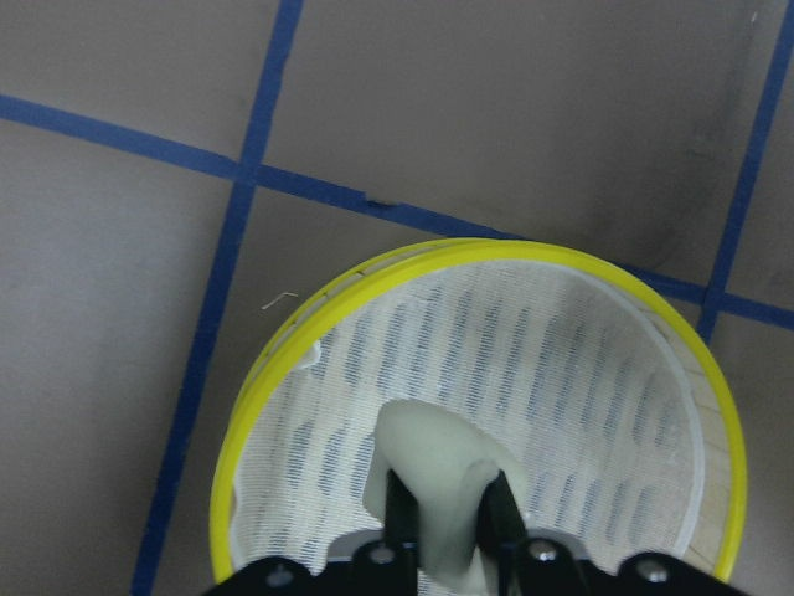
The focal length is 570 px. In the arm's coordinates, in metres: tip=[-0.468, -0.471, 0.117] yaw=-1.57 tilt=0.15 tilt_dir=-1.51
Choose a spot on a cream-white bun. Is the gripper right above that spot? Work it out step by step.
Cream-white bun: at (436, 478)
Where the gripper would land: (444, 506)
Offset right in the image ≈ -0.006 m
Offset up in the image ≈ 0.014 m
Image right, in the arm's axes = (cos(yaw), sin(yaw)) = (cos(-1.57), sin(-1.57)) = (0.001, -1.000)
Image up, in the arm's axes = (-sin(yaw), cos(yaw)) = (1.000, 0.001)
Move = offset right * image right + offset up * image up = -0.006 * (0.001, -1.000) + 0.014 * (1.000, 0.001) = (0.014, 0.006) m
Goal = tip + move = (-0.468, -0.471) + (0.014, 0.006) = (-0.454, -0.465) m
Length of the move = sqrt(0.014^2 + 0.006^2) = 0.015 m
Lined up (within 0.02 m)? 0.015 < 0.02, so yes
